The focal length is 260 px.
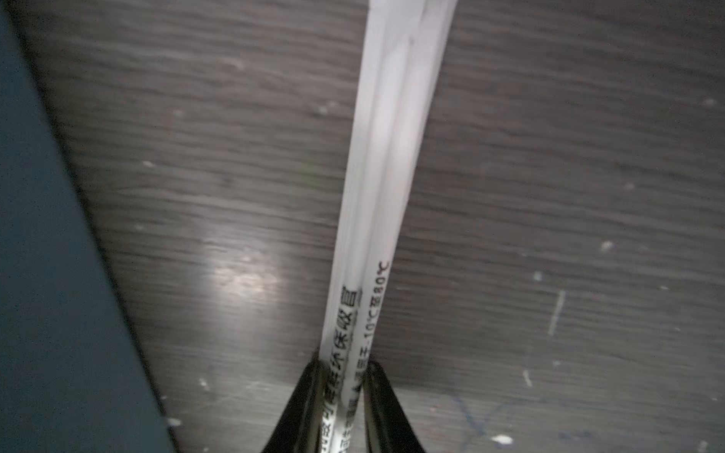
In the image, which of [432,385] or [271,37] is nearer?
[271,37]

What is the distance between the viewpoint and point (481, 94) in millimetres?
69

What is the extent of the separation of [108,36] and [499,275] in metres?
0.123

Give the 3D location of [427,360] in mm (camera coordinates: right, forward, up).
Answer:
(23, 94, -45)

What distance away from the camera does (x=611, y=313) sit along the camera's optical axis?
3.47 inches

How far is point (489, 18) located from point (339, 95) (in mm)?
40

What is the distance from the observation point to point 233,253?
7.8 cm

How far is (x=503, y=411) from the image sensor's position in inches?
3.96

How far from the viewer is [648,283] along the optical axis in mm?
85

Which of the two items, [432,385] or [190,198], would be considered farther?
[432,385]

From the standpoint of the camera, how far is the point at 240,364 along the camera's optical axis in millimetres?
91

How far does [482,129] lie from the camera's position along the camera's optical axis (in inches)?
2.80

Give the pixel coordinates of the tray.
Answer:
(43, 275)

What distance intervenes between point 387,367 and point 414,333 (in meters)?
0.017

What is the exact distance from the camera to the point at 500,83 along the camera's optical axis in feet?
0.223

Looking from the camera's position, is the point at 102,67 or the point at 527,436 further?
the point at 527,436

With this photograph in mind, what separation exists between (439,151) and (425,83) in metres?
0.017

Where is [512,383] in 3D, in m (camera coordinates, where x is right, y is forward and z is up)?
(0.055, 0.097, -0.054)
